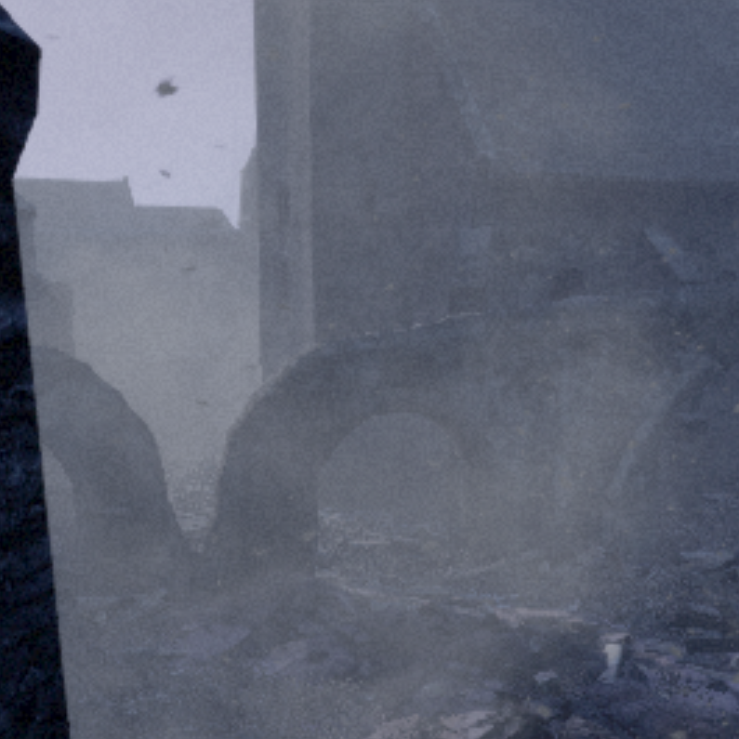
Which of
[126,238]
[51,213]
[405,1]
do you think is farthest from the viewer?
[51,213]

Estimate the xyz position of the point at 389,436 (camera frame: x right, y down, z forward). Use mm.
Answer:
(335, 1626, 20880)

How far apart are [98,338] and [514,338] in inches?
1079

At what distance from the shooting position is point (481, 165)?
18612mm

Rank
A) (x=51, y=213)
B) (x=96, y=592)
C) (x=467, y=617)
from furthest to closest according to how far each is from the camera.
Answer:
1. (x=51, y=213)
2. (x=96, y=592)
3. (x=467, y=617)

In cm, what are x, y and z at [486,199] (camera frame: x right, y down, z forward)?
(219, -331, 1903)

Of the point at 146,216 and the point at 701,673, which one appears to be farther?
the point at 146,216

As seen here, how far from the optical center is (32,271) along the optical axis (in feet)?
79.2

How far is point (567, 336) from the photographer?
15.1 m

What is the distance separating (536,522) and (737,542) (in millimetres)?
4036

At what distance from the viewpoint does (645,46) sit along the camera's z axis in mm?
23751

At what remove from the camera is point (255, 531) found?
1321 cm

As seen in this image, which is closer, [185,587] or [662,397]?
[185,587]

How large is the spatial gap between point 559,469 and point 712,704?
570 centimetres

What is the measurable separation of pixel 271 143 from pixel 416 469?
8464mm

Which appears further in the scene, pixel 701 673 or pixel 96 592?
pixel 96 592

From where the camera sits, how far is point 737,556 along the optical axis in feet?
48.7

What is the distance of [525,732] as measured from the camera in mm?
8090

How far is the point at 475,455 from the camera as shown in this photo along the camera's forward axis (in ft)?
48.3

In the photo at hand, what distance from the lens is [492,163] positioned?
60.5 ft

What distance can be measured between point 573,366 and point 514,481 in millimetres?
2075

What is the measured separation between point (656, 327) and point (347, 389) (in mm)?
5514

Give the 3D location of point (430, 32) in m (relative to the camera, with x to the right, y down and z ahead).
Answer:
(1.12, -7.11, 20.51)
